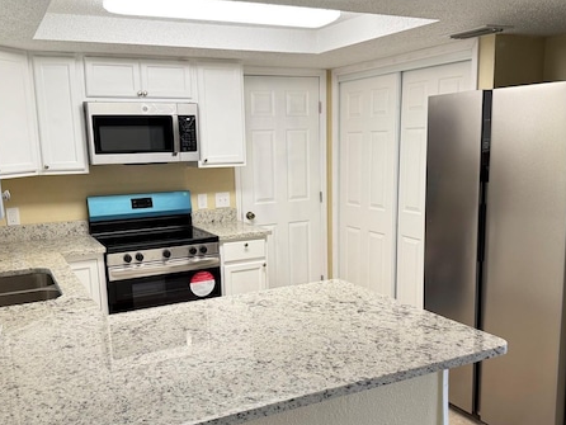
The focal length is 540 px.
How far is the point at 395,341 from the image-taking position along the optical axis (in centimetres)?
157

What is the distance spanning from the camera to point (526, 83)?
3293mm

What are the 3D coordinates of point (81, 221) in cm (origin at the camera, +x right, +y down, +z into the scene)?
(-142, 6, 380)

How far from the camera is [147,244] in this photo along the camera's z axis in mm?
3459

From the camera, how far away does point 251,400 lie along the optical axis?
1.23 meters

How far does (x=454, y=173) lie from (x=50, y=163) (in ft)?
7.90

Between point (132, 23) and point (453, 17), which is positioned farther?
point (132, 23)

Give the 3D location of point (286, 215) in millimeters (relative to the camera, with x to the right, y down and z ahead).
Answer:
(24, 25, 4586)

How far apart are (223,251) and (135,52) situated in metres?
1.38

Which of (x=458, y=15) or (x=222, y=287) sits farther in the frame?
(x=222, y=287)

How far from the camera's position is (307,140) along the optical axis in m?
4.60

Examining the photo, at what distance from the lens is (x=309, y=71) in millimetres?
4504

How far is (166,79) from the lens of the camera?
3.63 meters

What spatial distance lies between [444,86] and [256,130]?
1.49 metres

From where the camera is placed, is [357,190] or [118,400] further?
[357,190]

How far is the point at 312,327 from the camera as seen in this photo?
169 centimetres

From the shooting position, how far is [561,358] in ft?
7.94

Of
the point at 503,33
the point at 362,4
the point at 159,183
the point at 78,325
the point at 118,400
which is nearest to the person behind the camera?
the point at 118,400

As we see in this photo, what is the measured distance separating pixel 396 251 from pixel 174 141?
1837 millimetres

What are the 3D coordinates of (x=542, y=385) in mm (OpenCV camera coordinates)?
(1192, 795, 2484)

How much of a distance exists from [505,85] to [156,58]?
2168 millimetres

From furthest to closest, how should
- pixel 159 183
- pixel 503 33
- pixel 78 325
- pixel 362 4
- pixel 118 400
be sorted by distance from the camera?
1. pixel 159 183
2. pixel 503 33
3. pixel 362 4
4. pixel 78 325
5. pixel 118 400

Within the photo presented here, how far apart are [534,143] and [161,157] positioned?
7.37 ft
